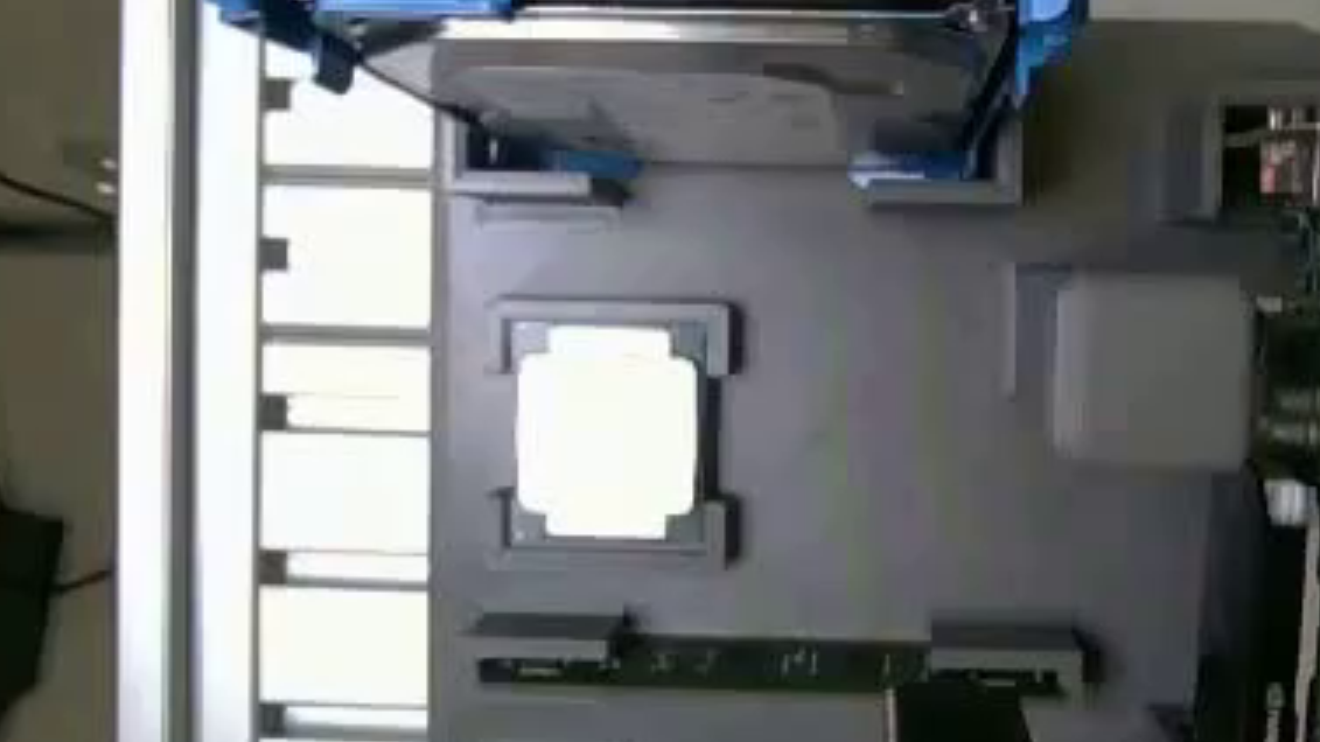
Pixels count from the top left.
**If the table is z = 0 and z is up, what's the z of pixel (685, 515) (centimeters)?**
about 2.0 cm

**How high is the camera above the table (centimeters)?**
about 34.5 cm

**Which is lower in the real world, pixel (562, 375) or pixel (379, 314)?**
pixel (379, 314)

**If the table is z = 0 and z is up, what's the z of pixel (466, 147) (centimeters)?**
about 4.7 cm

